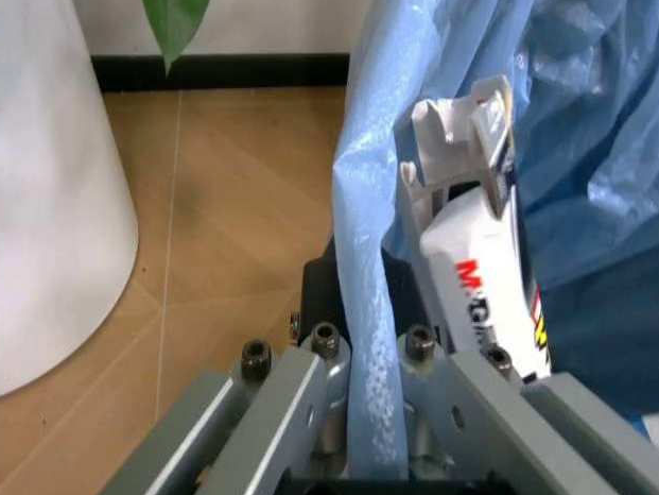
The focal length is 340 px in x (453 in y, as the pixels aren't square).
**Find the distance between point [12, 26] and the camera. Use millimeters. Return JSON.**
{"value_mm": 288}

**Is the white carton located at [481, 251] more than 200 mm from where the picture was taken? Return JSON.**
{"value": false}

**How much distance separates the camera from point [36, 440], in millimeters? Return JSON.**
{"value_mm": 414}

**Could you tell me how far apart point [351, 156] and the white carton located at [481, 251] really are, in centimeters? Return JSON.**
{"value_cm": 4.5}

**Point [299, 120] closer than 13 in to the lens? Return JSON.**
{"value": false}

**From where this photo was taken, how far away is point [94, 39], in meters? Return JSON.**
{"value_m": 0.693}

